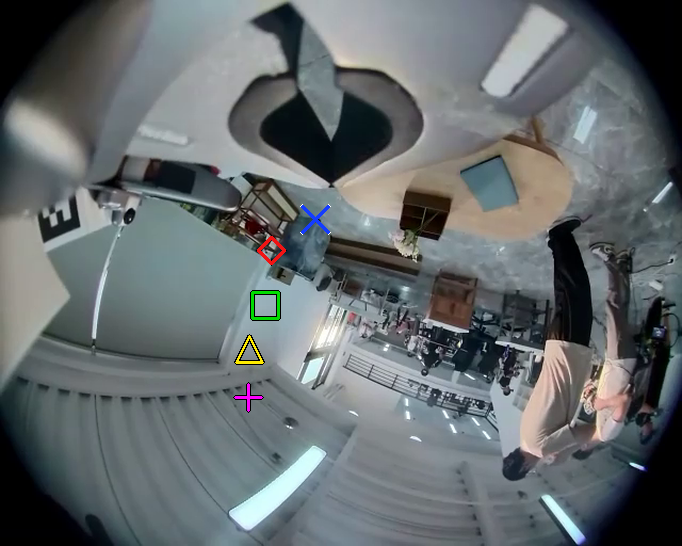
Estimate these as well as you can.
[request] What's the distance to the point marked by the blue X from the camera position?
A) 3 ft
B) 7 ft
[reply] B
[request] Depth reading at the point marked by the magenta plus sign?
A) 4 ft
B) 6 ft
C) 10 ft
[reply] B
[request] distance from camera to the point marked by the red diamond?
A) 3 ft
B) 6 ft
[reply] B
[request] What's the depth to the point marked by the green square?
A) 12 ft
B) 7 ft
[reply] B
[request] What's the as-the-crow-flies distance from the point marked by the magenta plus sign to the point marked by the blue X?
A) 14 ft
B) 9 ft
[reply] B
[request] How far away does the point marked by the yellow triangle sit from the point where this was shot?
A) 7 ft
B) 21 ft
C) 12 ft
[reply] A
